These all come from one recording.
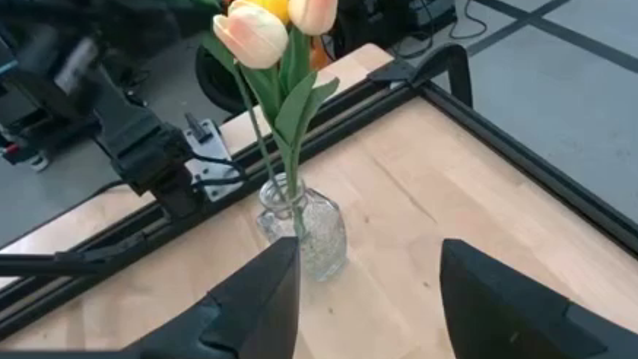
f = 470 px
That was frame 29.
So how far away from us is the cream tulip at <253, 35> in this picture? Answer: 28.4 centimetres
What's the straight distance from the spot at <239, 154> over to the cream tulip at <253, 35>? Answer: 41.5 centimetres
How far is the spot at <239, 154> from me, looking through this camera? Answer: 69.0 centimetres
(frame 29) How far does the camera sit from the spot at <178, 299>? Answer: 56.9 centimetres
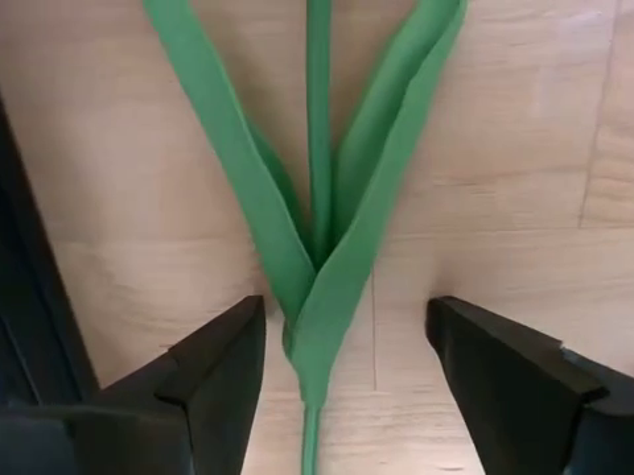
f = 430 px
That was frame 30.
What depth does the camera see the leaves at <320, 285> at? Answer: 9.3 centimetres
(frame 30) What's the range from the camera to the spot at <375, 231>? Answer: 8.9 centimetres
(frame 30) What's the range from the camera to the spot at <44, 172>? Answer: 10.2 centimetres
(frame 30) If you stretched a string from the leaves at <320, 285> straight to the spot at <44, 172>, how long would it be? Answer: 7.2 centimetres
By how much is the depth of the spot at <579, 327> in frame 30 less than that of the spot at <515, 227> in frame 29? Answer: 38.8 centimetres
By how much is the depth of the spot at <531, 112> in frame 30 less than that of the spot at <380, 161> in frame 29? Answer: 53.5 centimetres
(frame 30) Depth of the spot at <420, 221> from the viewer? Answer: 9.1 centimetres
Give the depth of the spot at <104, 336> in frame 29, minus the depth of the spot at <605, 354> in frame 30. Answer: 46.8 centimetres
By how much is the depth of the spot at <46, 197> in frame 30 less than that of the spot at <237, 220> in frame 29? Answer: 52.4 centimetres
